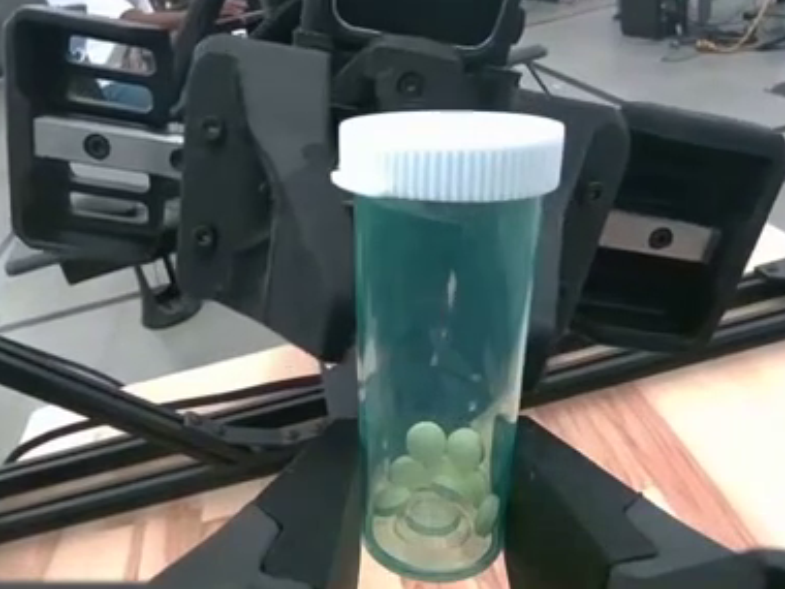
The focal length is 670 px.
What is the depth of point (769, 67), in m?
3.325
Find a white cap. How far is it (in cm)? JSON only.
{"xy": [457, 156], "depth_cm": 7.3}
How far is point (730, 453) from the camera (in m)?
0.436
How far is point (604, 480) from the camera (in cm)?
7.8
